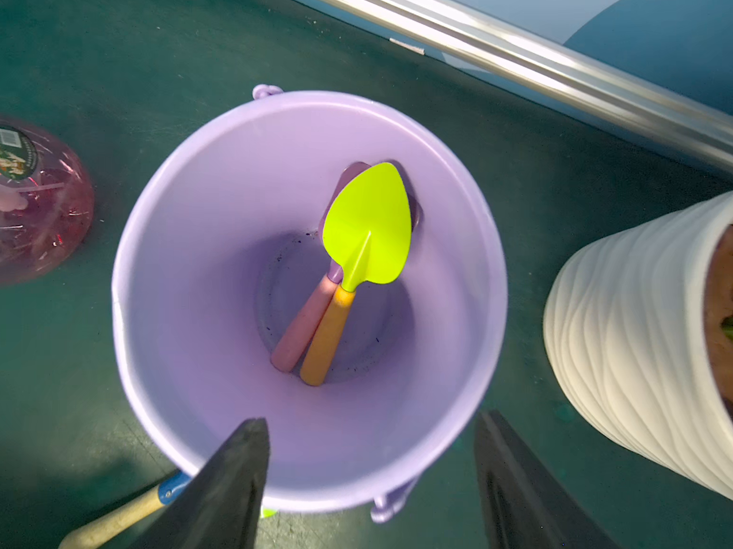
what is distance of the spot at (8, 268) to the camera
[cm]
The spot at (8, 268) sits about 26.6 centimetres away.
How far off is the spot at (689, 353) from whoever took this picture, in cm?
It's 18.9 centimetres away.
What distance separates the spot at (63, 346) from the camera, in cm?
The camera is 32.0 centimetres from the spot at (63, 346).
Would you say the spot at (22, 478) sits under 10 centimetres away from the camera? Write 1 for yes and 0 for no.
0
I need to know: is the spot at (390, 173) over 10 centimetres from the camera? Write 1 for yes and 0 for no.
1
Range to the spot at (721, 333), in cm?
Somewhere near 24.6 centimetres.
